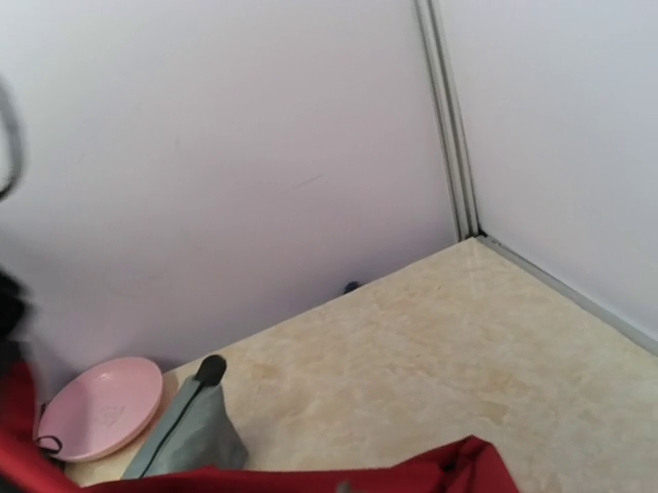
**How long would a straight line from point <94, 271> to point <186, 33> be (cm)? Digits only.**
36.2

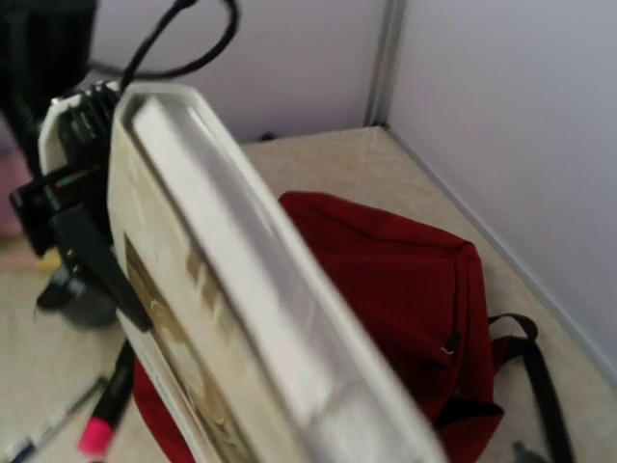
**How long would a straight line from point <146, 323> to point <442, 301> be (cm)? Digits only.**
40.4

